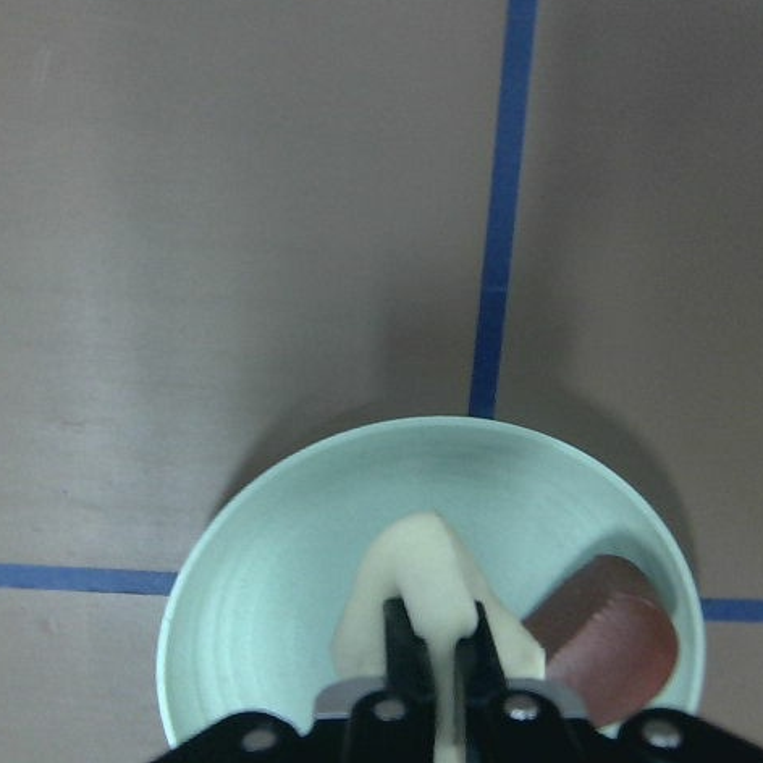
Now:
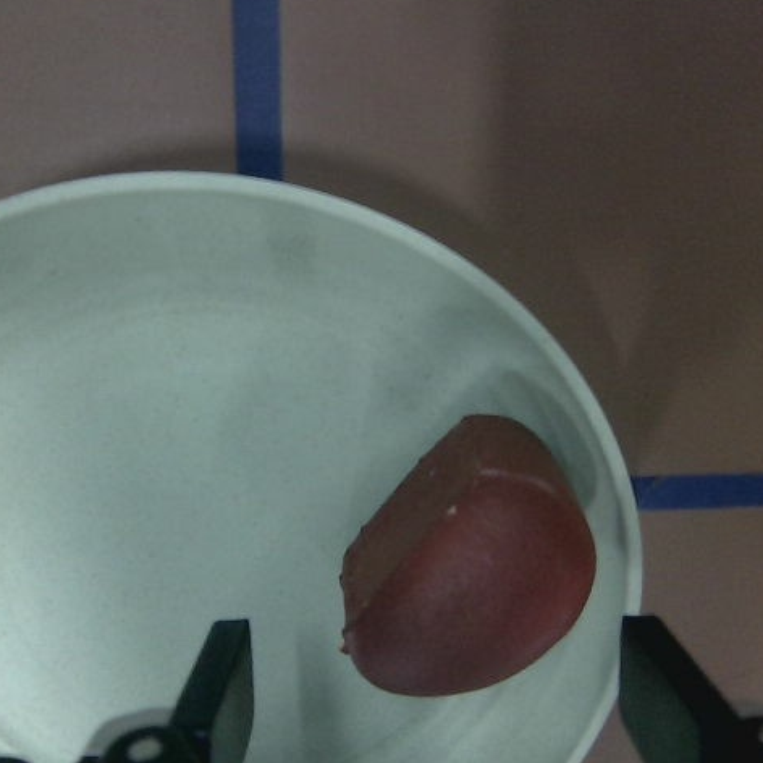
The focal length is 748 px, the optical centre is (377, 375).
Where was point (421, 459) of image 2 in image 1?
[565, 579]
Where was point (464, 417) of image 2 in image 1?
[596, 556]
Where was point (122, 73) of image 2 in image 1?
[409, 347]
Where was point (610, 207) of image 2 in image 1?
[688, 431]
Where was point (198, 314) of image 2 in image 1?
[437, 483]
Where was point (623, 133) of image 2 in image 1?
[697, 389]
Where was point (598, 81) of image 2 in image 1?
[684, 360]
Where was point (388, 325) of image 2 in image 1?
[552, 497]
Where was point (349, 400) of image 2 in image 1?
[522, 539]
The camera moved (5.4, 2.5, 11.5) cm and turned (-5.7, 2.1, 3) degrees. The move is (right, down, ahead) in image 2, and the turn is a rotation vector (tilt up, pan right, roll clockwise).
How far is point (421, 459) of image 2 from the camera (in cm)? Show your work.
In image 1: (565, 579)
Lens distortion: small
With the camera's turn undone = (565, 579) rotated by (5.7, -2.1, -3) degrees = (541, 491)
Parallax in x = 541 - 421 = 120 px
Pixels from centre = 541 - 377 = 164 px
Depth = (focal length * move right - pixels from centre * move ahead) / parallax = (748 * 5.4 - 164 * 11.5) / 120 = (4039.2 - 1886) / 120 = 2153.2 / 120 = 17.9 cm
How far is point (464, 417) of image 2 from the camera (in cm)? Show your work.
In image 1: (596, 556)
Lens distortion: small
With the camera's turn undone = (596, 556) rotated by (5.7, -2.1, -3) degrees = (570, 467)
Parallax in x = 570 - 464 = 106 px
Pixels from centre = 570 - 377 = 193 px
Depth = (focal length * move right - pixels from centre * move ahead) / parallax = (748 * 5.4 - 193 * 11.5) / 106 = (4039.2 - 2219.5) / 106 = 1819.7 / 106 = 17.2 cm
